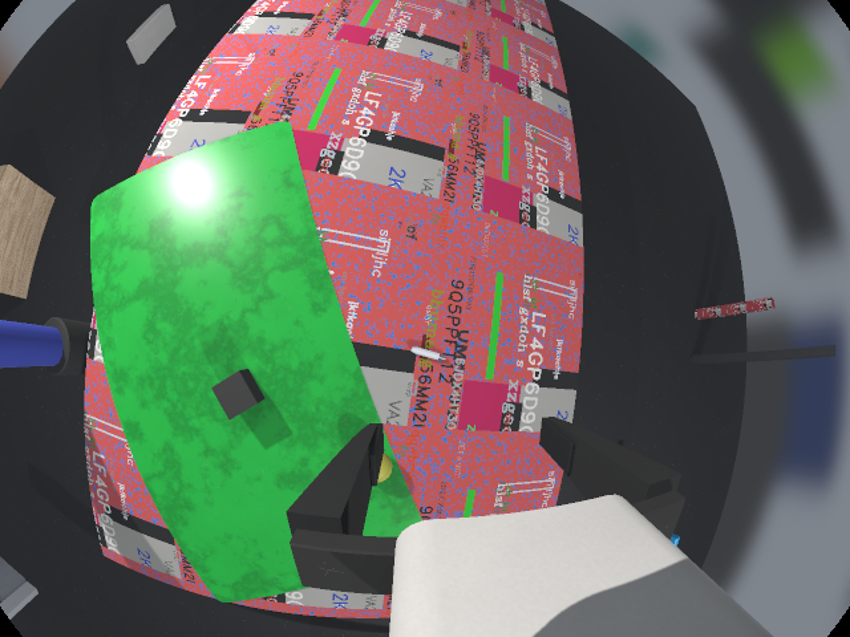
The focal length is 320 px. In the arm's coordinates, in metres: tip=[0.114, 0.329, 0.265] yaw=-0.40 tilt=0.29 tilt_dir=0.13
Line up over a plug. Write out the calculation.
Plug: at (428, 353)
Going straight down, the gripper lands at: (375, 380)
Error right in the picture ≈ 0.068 m
Error up in the picture ≈ 0.036 m
Picture right, in the arm's axes = (cos(yaw), sin(yaw)) = (cos(-0.40), sin(-0.40)) = (0.921, -0.389)
Picture up, in the arm's axes = (-sin(yaw), cos(yaw)) = (0.389, 0.921)
Move = error right × picture right + error up × picture up = 0.068 × (0.921, -0.389) + 0.036 × (0.389, 0.921) = (0.077, 0.007) m
New position = tip + move = (0.114, 0.329) + (0.077, 0.007) = (0.191, 0.336) m
Length of the move = √(0.077² + 0.007²) = 0.077 m
Lined up before moving (within 0.02 m)? 0.077 ≥ 0.02, so no
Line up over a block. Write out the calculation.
Block: at (238, 393)
Going straight down, the gripper lands at: (375, 380)
Error right in the picture ≈ -0.168 m
Error up in the picture ≈ -0.014 m
Picture right, in the arm's axes = (cos(yaw), sin(yaw)) = (cos(-0.40), sin(-0.40)) = (0.921, -0.389)
Picture up, in the arm's axes = (-sin(yaw), cos(yaw)) = (0.389, 0.921)
Move = error right × picture right + error up × picture up = -0.168 × (0.921, -0.389) + (-0.014) × (0.389, 0.921) = (-0.160, 0.052) m
New position = tip + move = (0.114, 0.329) + (-0.160, 0.052) = (-0.046, 0.381) m
Length of the move = √((-0.160)² + 0.052²) = 0.168 m
Lined up before moving (within 0.02 m)? 0.168 ≥ 0.02, so no
